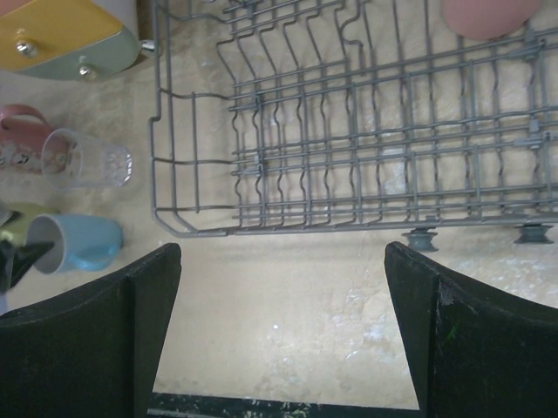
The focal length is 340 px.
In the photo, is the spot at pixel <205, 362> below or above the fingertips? below
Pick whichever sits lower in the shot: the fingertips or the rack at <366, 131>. the fingertips
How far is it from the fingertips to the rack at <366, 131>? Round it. approx. 28 cm
